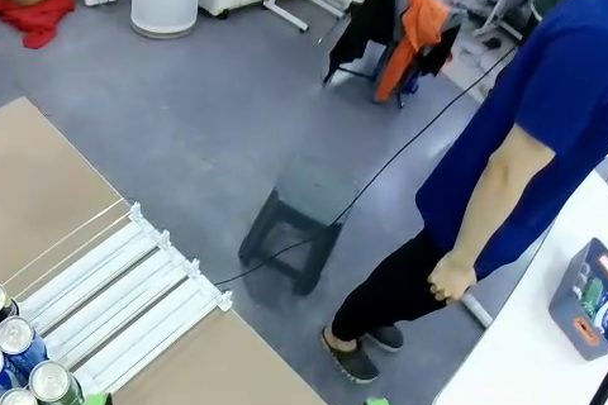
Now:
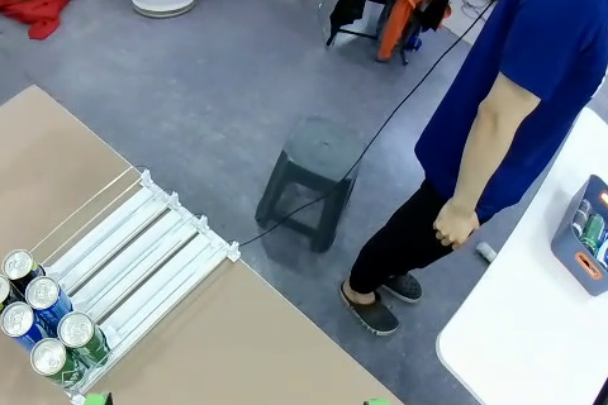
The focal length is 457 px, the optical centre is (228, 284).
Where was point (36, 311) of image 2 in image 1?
[6, 356]
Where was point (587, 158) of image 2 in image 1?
[586, 220]
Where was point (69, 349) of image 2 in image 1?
[40, 403]
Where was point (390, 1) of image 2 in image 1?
[393, 43]
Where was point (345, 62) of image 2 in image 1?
[340, 101]
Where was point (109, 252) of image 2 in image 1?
[90, 290]
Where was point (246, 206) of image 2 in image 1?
[229, 243]
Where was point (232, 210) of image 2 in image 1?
[214, 245]
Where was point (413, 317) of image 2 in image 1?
[393, 366]
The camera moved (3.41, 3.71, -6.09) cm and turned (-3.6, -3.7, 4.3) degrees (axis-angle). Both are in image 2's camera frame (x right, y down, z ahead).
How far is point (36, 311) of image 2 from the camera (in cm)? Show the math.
Match in image 1: (6, 356)
Lens distortion: too large to triangulate
Depth ~ 62.0 cm
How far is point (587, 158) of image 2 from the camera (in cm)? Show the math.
Match in image 1: (586, 220)
Lens distortion: too large to triangulate
Depth ~ 99.8 cm
